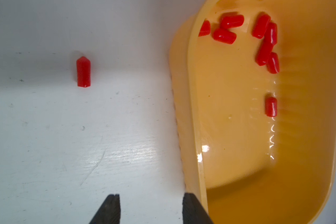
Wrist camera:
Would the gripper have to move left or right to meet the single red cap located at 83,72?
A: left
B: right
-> A
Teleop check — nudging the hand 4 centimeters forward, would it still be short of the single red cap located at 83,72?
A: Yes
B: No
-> A
